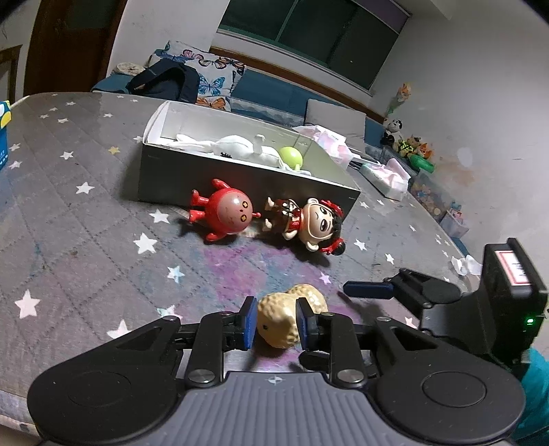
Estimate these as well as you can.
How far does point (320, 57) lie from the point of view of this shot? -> 232 cm
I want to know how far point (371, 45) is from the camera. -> 227 cm
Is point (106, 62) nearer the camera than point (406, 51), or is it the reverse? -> point (106, 62)
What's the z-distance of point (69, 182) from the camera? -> 23 cm
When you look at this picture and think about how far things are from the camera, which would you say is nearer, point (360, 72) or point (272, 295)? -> point (272, 295)
